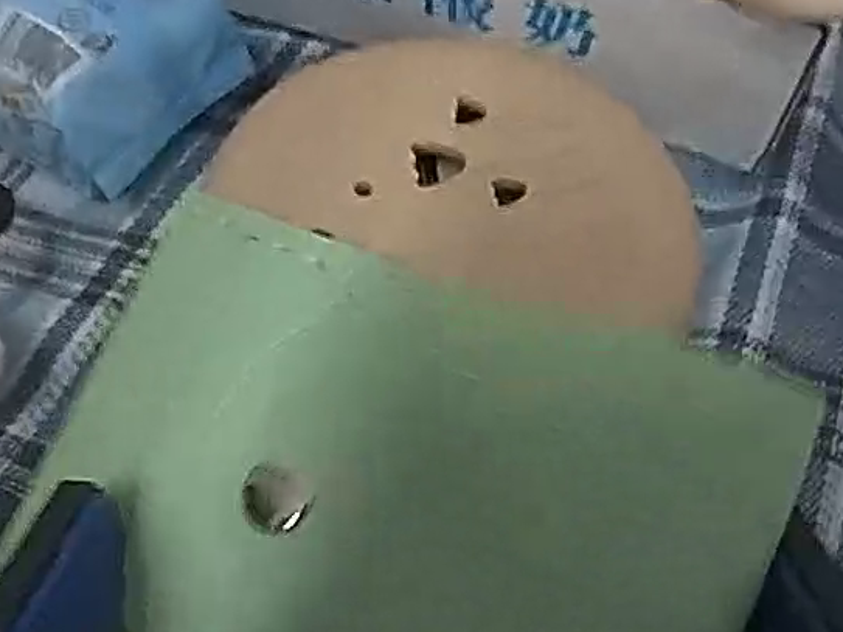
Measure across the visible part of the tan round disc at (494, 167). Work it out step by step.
Actual size ≈ 7.4 cm
Edge pixels: (264, 99), (697, 228)
Apparent size = sqrt((697 - 264)^2 + (228 - 99)^2) = 452 px
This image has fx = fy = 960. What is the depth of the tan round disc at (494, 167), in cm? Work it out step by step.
Depth = focal length * actual size / apparent size = 960 * 7.4 / 452 = 15.7 cm
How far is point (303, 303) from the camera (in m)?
0.116
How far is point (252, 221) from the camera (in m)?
0.127
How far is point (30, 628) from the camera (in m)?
0.082
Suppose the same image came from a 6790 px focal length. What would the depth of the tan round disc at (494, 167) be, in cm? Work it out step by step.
Depth = focal length * actual size / apparent size = 6790 * 7.4 / 452 = 111.2 cm
